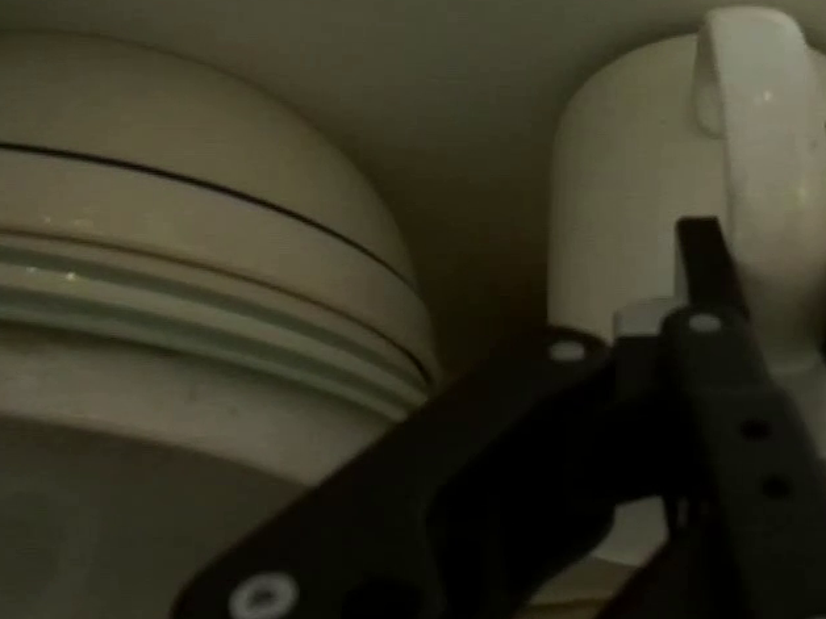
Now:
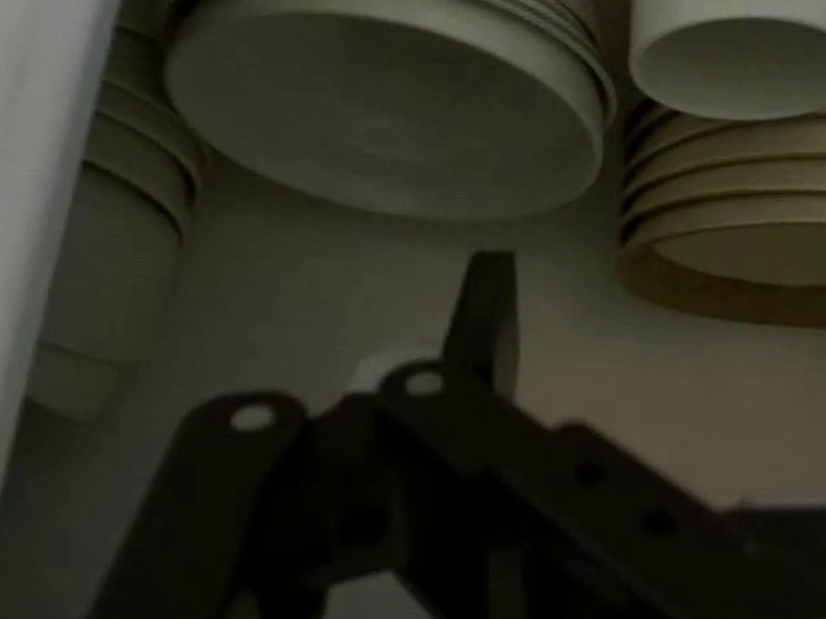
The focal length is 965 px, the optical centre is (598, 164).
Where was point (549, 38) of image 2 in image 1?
[373, 414]
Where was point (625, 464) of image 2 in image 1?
on the gripper
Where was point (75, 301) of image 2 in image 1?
out of view
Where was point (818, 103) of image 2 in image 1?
hidden
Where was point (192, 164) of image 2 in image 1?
out of view
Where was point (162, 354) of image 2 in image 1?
out of view
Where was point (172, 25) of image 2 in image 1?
out of view
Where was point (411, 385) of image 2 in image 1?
on the gripper
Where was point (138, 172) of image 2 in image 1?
out of view
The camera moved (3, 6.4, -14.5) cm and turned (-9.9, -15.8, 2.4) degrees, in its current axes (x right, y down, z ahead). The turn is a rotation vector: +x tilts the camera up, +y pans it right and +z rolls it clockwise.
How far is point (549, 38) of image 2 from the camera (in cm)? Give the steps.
Match in image 1: (373, 414)
Lens distortion: small
With the camera's turn undone = (373, 414) rotated by (9.9, 15.8, -2.4) degrees = (653, 241)
Shift in y = 241 - 38 = 203 px
Pixels from centre = 241 - 164 = 77 px
Depth = (focal length · move down - pixels from centre · move ahead) / shift = (965 · 6.4 - 77 · (-14.5)) / 203 = (6176 - (-1116.5)) / 203 = 7292.5 / 203 = 35.9 cm
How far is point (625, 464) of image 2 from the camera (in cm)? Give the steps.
Match in image 1: it moves with the camera, so can't triangulate
Depth ≈ 9.3 cm
